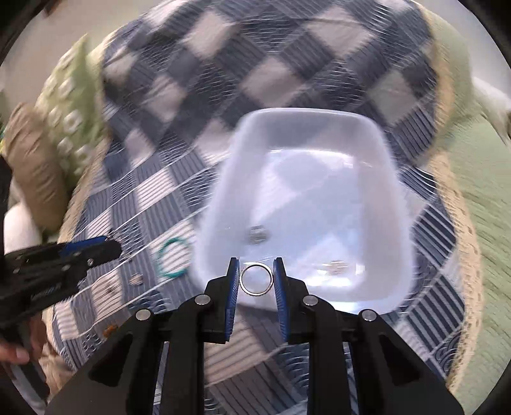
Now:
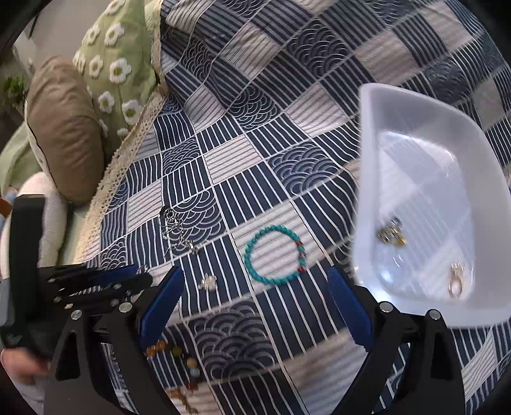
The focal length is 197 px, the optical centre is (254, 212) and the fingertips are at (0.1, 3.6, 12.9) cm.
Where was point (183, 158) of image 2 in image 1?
[125, 190]
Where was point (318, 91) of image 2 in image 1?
[219, 124]
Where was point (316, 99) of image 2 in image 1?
[219, 131]
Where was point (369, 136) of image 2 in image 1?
[236, 158]
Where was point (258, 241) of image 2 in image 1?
[165, 250]
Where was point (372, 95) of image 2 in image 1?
[255, 121]
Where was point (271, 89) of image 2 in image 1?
[184, 127]
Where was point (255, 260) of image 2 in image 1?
[161, 263]
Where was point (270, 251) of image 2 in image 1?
[171, 255]
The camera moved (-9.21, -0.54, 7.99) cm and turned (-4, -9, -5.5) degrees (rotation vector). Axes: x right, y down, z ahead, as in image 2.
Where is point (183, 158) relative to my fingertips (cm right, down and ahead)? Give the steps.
In image 1: (125, 190)
Lens distortion: too large to triangulate
Estimated depth ≈ 30.2 cm
Right of the camera ≈ -11.6 cm
Down from the camera ≈ -8.9 cm
Offset = (right, down, depth) − fingertips = (-11.6, -8.9, 30.2) − (0.1, 3.6, 12.9) = (-11.7, -12.5, 17.3) cm
Between the fingers? no
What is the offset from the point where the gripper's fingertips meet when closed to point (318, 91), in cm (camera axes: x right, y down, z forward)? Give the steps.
In image 1: (219, 124)
Lens distortion: too large to triangulate
Estimated depth ≈ 23.9 cm
Right of the camera ≈ 9.5 cm
Down from the camera ≈ -17.8 cm
Offset = (right, down, depth) − fingertips = (9.5, -17.8, 23.9) − (0.1, 3.6, 12.9) = (9.4, -21.4, 11.0) cm
Between the fingers? no
